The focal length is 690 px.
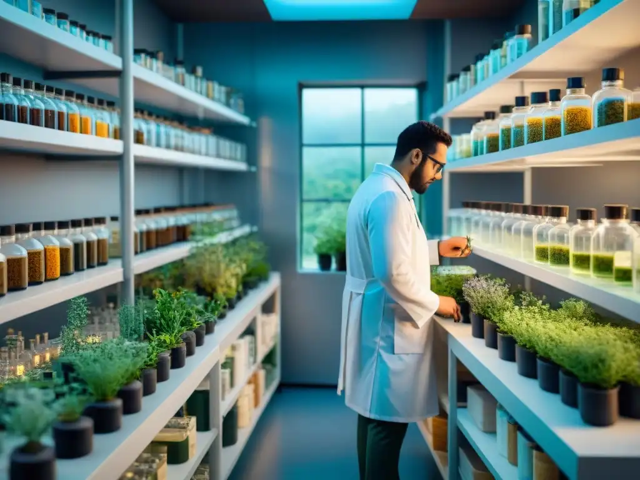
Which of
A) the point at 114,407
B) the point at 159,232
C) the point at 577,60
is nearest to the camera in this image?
the point at 114,407

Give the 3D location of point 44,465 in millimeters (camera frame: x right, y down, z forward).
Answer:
(-574, 468, 1433)

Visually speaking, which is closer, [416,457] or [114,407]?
[114,407]

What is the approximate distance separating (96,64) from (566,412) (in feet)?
7.24

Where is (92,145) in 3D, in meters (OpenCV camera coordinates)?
(-0.86, -0.36, 2.59)

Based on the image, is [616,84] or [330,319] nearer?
[616,84]

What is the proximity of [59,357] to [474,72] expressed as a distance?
2.66 meters

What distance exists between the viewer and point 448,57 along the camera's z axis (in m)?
5.06

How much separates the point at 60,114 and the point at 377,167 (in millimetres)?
1267

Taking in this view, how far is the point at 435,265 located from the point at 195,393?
1388mm

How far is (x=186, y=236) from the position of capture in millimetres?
4176

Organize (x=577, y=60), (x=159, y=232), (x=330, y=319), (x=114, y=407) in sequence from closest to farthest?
(x=114, y=407)
(x=577, y=60)
(x=159, y=232)
(x=330, y=319)

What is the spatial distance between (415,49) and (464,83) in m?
1.60

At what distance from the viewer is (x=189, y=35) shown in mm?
5539

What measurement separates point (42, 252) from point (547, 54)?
6.25 ft

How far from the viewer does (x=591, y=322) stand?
2.34 m

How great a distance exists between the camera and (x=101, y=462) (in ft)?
5.28

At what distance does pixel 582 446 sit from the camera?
156 cm

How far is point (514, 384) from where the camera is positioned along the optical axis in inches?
82.7

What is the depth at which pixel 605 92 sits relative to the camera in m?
1.90

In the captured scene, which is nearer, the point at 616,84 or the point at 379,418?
the point at 616,84

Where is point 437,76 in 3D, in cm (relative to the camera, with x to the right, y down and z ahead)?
(91, -127, 538)

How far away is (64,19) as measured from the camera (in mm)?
2578
